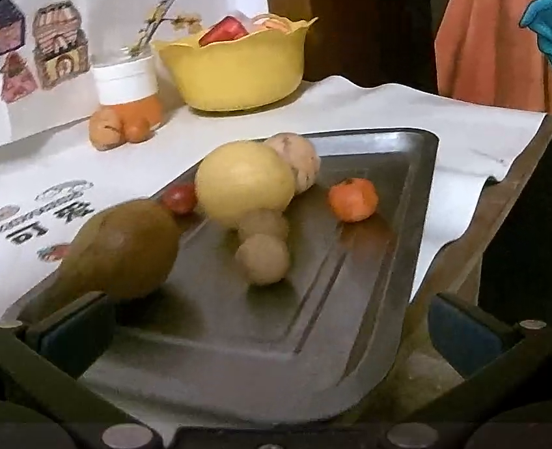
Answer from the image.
Operator: Which has the larger distance to the camera, the big brownish-green pear located at (126, 251) or the yellow plastic bowl located at (237, 69)?
Robot: yellow plastic bowl
Operator: How far from the camera would you say the spot at (215, 387) is? Give it in inches. Roughly is fine. Just the number.
Robot: 7
Operator: The yellow plastic bowl located at (237, 69) from the shallow silver metal tray located at (331, 317), distance? Give it in inches. Roughly is fine. Just the number.
Robot: 16
Operator: How far is the small orange mandarin located at (352, 199) from where the picture was taken? Give it in inches. Roughly is fine. Just the number.
Robot: 11
Operator: Could you tell me how far apart the small red fruit located at (179, 197) and the spot at (306, 360) really are? Give it in inches. Roughly is fine. Just the number.
Robot: 7
Operator: How far is the large round yellow fruit located at (245, 184) from the big brownish-green pear located at (126, 251)? Give it in inches. Roughly is fine. Just the number.
Robot: 3
Operator: Find which of the small red fruit located at (179, 197) and the large round yellow fruit located at (245, 184) lies farther from the camera.
Robot: small red fruit
Operator: Compute the depth of the shallow silver metal tray located at (331, 317) in camera coordinates. Give it in inches. Roughly is fine. Just the number.
Robot: 8
